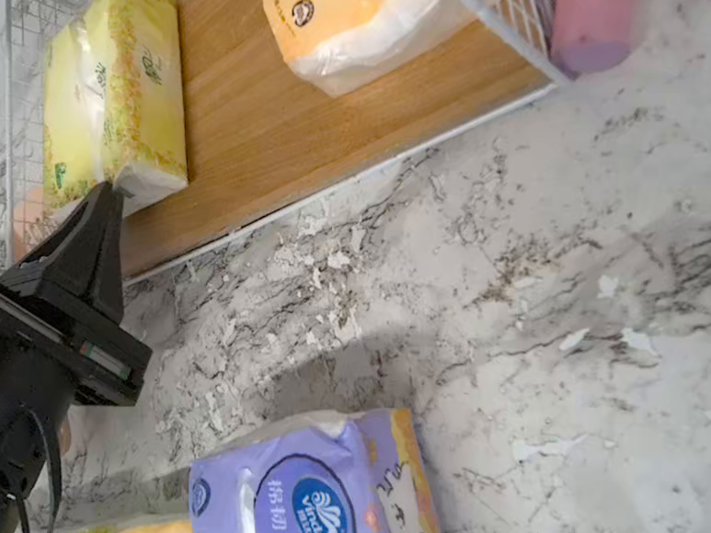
depth from camera for pixel x=38, y=188
Give it in centimetres. Pixel x=38, y=188 sits about 45.3 centimeters away.
Which one is farther, camera-wise: pixel x=610, y=203 or pixel x=164, y=462? The farther one is pixel x=164, y=462.
Which object has the greater depth, pixel x=258, y=153 or pixel x=63, y=302? The more distant is pixel x=258, y=153.
